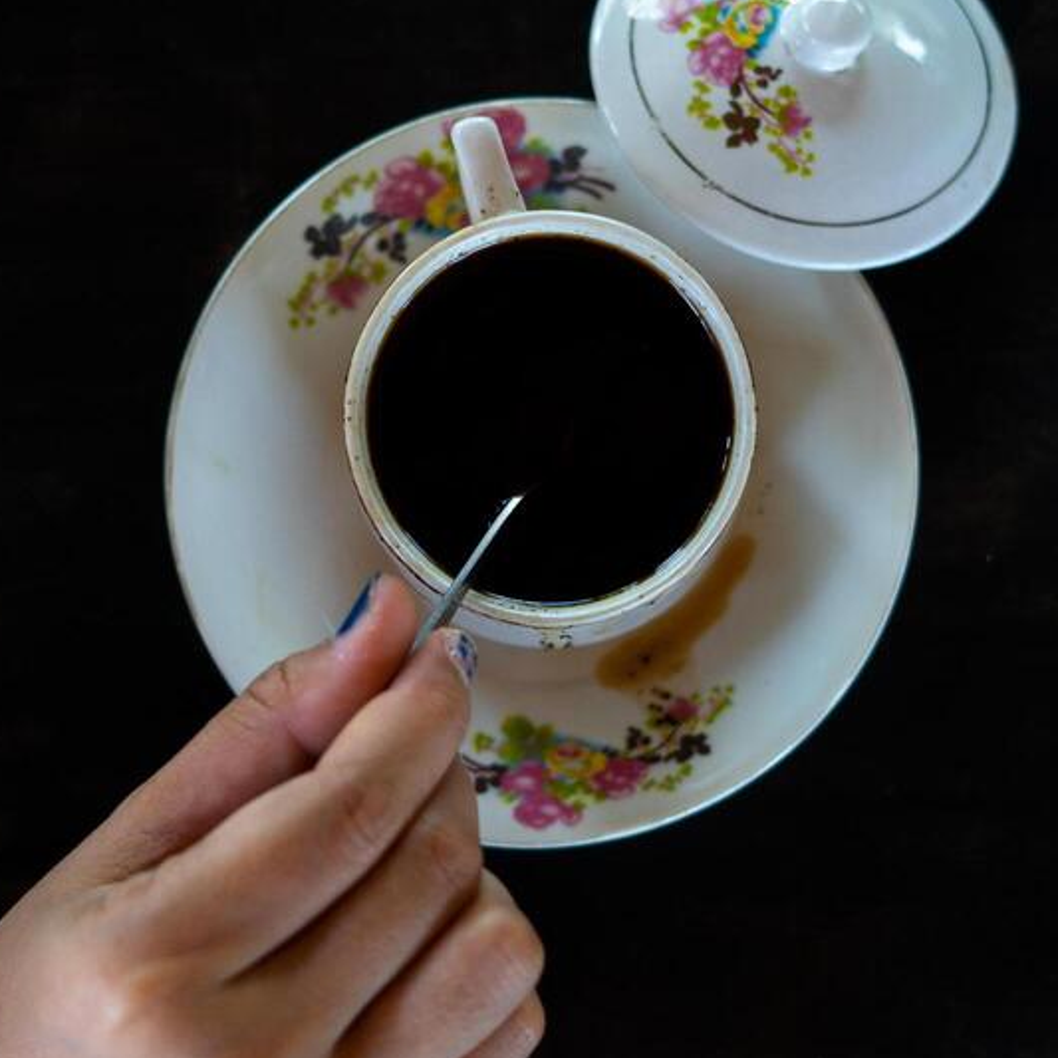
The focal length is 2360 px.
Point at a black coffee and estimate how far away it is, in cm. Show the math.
Pixel: (550, 419)
Opposite edges: (399, 316), (703, 519)
Span in pixels = √((703 - 399)² + (519 - 316)²) = 366 px
True span ≈ 6.8 cm
Depth = focal length · true span / span in pixels = 2360 · 6.8 / 366 = 43.8 cm
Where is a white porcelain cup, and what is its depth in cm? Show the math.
Pixel: (493, 237)
Opposite edges: (475, 116), (592, 640)
Span in pixels = √((592 - 475)² + (640 - 116)²) = 537 px
True span ≈ 9.8 cm
Depth = focal length · true span / span in pixels = 2360 · 9.8 / 537 = 43.1 cm
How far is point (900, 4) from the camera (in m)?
0.45
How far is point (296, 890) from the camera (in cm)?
38.0
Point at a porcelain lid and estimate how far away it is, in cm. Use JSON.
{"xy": [804, 80], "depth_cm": 44.3}
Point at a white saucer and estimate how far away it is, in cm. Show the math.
Pixel: (536, 701)
Opposite edges: (199, 322), (876, 644)
Span in pixels = √((876 - 199)² + (644 - 322)²) = 750 px
True span ≈ 14.4 cm
Depth = focal length · true span / span in pixels = 2360 · 14.4 / 750 = 45.3 cm
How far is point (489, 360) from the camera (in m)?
0.44
